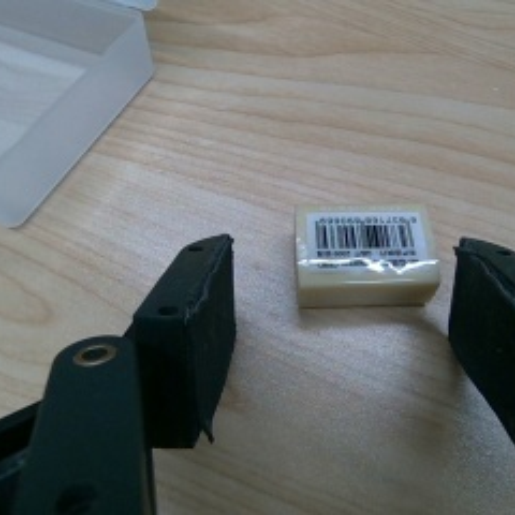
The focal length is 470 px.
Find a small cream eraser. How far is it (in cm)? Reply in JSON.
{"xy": [368, 256], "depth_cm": 10.6}
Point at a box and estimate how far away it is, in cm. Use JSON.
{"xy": [13, 119], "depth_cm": 14.0}
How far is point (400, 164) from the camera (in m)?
0.137
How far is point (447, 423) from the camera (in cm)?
10.1
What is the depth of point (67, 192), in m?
0.127
